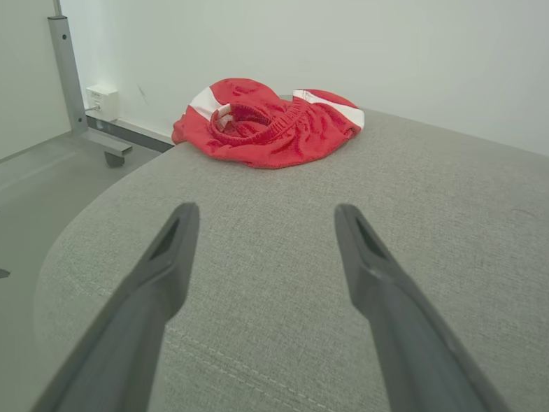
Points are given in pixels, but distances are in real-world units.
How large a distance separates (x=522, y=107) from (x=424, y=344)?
75.4 centimetres

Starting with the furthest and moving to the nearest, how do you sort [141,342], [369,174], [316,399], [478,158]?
[478,158]
[369,174]
[316,399]
[141,342]

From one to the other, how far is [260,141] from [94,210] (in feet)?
0.61

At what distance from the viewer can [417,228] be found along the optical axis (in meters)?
0.30

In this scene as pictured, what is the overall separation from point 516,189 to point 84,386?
0.42 meters

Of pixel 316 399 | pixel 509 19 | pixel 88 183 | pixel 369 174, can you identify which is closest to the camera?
pixel 316 399

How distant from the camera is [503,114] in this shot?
65.9 centimetres

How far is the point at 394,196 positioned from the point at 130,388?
1.020ft

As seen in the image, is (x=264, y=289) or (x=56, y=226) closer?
(x=264, y=289)

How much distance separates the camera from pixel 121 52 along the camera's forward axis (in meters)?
0.92

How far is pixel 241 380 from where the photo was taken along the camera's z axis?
0.21 m

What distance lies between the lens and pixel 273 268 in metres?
0.26

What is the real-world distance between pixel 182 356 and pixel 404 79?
0.68 meters

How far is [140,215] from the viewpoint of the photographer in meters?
0.30

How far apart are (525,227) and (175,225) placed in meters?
0.33

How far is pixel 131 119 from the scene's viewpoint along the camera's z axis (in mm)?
1021

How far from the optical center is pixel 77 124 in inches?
35.48

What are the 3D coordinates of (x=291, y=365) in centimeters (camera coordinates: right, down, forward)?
(1.1, 10.2, 21.6)

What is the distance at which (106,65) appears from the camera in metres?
0.96

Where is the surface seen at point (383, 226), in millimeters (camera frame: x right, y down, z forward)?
(95, 18, 300)

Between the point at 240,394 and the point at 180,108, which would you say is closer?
the point at 240,394

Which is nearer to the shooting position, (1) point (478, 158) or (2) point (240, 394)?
(2) point (240, 394)

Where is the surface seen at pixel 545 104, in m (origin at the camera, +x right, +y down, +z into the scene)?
(0.495, -0.186, 0.626)
